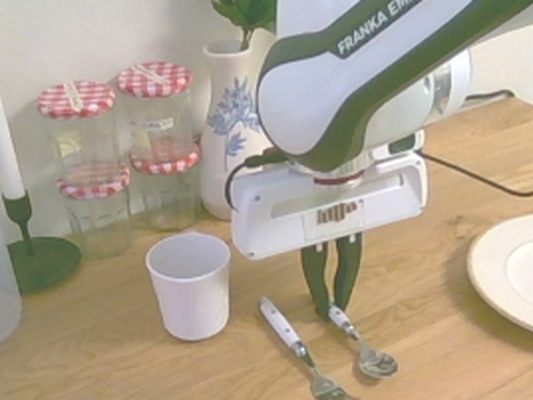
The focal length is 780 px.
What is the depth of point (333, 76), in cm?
51.5
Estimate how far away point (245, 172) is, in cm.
70.0
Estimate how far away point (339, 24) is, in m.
0.50
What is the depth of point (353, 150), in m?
0.56
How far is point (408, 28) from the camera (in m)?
0.47
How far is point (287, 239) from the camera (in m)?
0.73
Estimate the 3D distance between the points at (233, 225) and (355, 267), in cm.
14.1
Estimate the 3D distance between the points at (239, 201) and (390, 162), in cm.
14.7
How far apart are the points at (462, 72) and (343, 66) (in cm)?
13.2
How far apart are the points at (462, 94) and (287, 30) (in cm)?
15.4
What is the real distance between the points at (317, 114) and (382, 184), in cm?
23.2
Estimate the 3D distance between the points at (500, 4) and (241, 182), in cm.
32.2
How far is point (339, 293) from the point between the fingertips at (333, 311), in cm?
2.1
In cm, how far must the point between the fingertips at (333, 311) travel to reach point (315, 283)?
5.5
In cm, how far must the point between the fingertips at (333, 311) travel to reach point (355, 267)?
5.8
